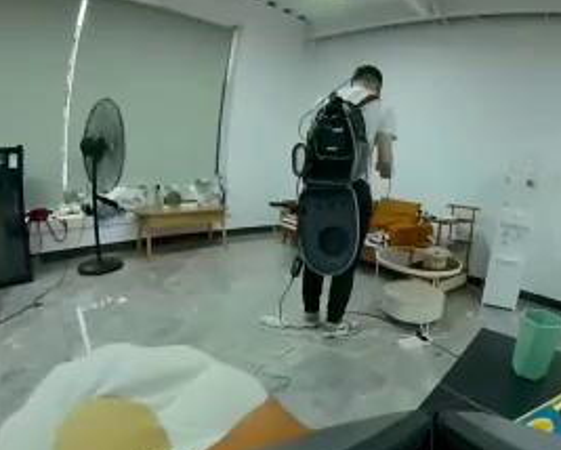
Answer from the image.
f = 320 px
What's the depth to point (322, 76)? 4.5 meters
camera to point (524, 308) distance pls 2.2 meters
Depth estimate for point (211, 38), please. 4.1 meters
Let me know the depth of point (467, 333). 1.8 meters
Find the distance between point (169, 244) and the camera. 4.2 meters
